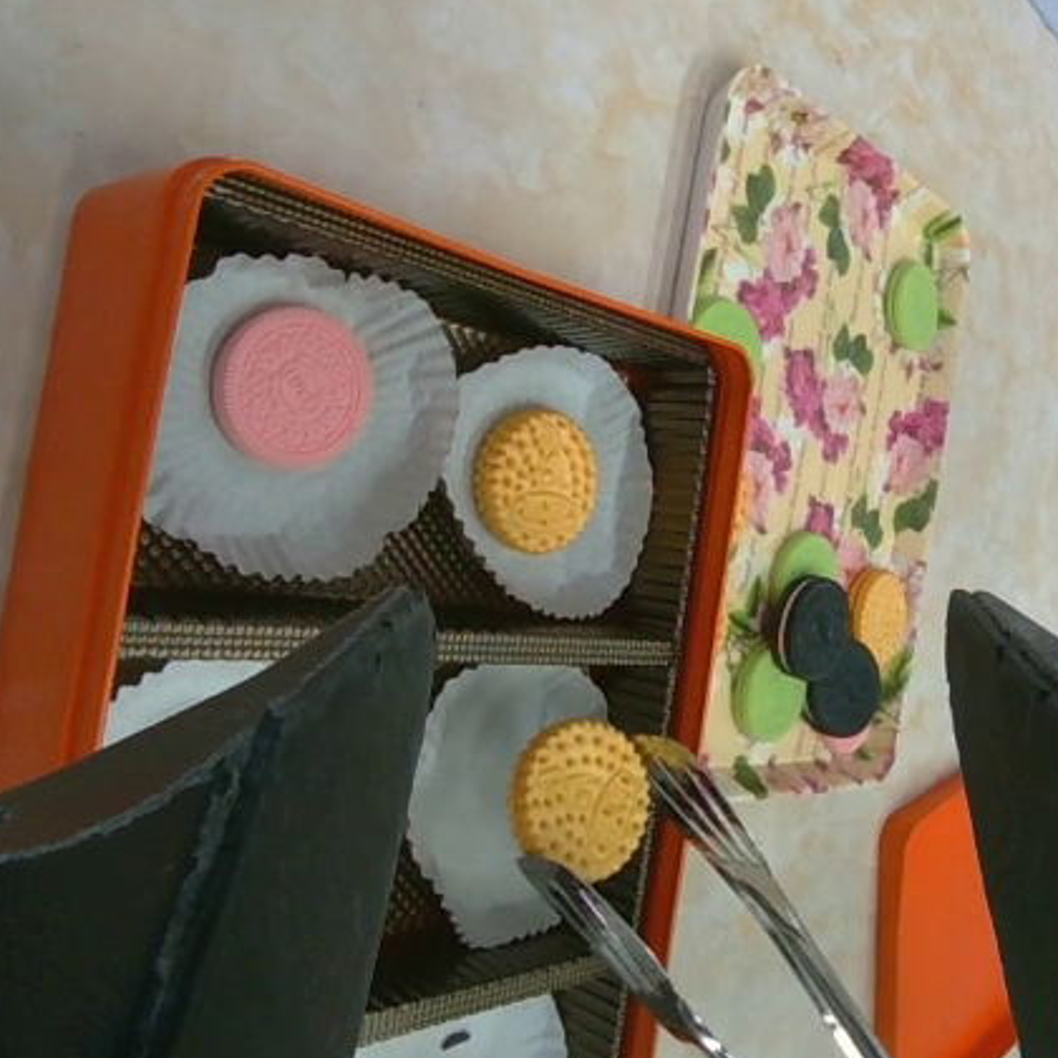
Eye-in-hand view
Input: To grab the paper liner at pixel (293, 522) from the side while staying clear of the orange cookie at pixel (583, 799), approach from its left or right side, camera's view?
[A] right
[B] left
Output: B
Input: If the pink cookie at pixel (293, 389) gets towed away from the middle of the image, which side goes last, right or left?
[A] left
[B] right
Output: B
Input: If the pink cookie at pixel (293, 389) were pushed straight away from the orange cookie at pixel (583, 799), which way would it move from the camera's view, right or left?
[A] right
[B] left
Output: B
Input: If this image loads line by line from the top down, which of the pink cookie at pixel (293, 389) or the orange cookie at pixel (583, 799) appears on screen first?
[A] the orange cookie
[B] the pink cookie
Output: B
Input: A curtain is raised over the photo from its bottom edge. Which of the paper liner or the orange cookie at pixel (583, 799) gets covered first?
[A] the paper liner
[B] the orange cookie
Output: B
